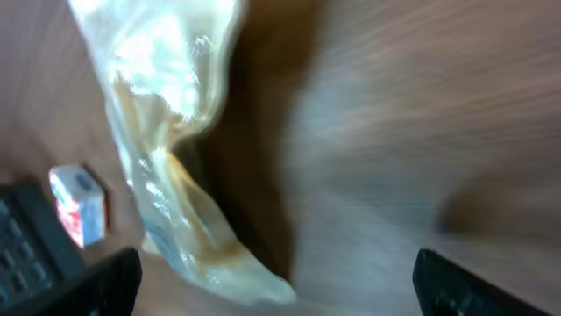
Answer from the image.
Input: I'd like the distance from the camera to point x=490, y=245. Give it in millimeters.
Output: about 95 mm
Input: I'd like the distance from the camera to point x=258, y=168. Give it in millimeters.
Output: about 146 mm
Input: I'd like the distance from the camera to point x=183, y=220. Give it in millimeters.
Output: about 135 mm
Input: I'd like the distance from the camera to point x=483, y=161. Give it in millimeters.
Output: about 88 mm
Input: I'd like the distance from the camera to point x=155, y=145. Give it in millimeters.
Output: about 126 mm
Input: I'd like the distance from the camera to point x=144, y=47. Give it in millimeters.
Output: about 120 mm
